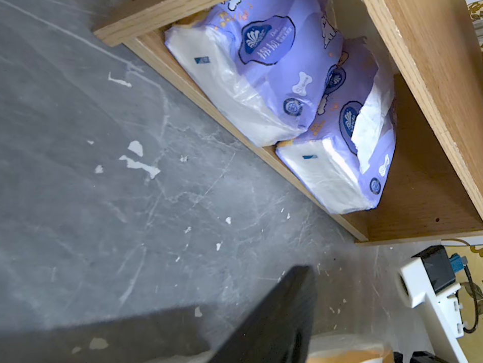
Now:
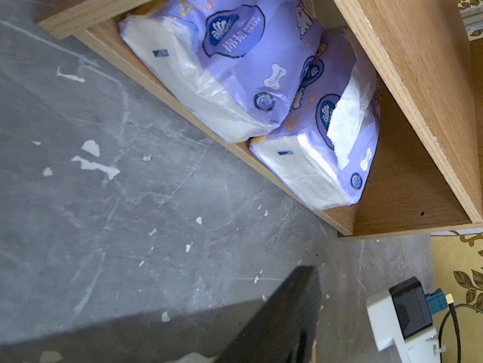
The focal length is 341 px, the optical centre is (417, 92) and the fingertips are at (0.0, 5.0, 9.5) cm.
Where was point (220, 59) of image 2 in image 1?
[255, 66]
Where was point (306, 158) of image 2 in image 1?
[330, 162]
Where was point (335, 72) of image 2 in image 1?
[356, 81]
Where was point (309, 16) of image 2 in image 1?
[332, 26]
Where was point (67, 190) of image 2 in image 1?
[115, 187]
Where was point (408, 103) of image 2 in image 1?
[430, 109]
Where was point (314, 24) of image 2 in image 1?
[336, 34]
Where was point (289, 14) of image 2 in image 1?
[316, 25]
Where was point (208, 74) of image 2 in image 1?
[245, 80]
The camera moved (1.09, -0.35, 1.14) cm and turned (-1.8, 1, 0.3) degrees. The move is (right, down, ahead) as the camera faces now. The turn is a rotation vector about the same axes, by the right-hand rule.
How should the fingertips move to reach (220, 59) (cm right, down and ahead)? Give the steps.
In image 1: (255, 66)
Lens distortion: small
Without the rotation = (255, 66) rotated by (1.8, -1, -0.3) degrees = (247, 56)
Shift in x = 247 - 220 = 27 px
Pixels from centre = 247 - 417 = -170 px
Depth = (focal length * move right - pixels from centre * move ahead) / shift = (341 * 1.09 - (-170) * 1.14) / 27 = (371.69 - (-193.8)) / 27 = 565.49 / 27 = 20.9 cm
Right of the camera = (x - centre x) * depth / focal length = (220 - 417) * 20.9 / 341 = -12.1 cm
Down from the camera = (y - centre y) * depth / focal length = (59 - 92) * 20.9 / 341 = -2.0 cm
Offset = (right, down, depth) - fingertips = (-12.1, -2.0, 20.9) - (0.0, 5.0, 9.5) = (-12.1, -7.0, 11.4) cm
Between the fingers? no
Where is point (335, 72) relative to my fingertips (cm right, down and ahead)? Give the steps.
In image 1: (356, 81)
Lens distortion: small
Without the rotation = (356, 81) rotated by (1.8, -1, -0.3) degrees = (350, 71)
Shift in x = 350 - 335 = 15 px
Pixels from centre = 350 - 417 = -67 px
Depth = (focal length * move right - pixels from centre * move ahead) / shift = (341 * 1.09 - (-67) * 1.14) / 15 = (371.69 - (-76.38)) / 15 = 448.07 / 15 = 29.9 cm
Right of the camera: about -7.3 cm
Down from the camera: about -1.6 cm
Offset = (right, down, depth) - fingertips = (-7.3, -1.6, 29.9) - (0.0, 5.0, 9.5) = (-7.3, -6.6, 20.4) cm
Between the fingers? no
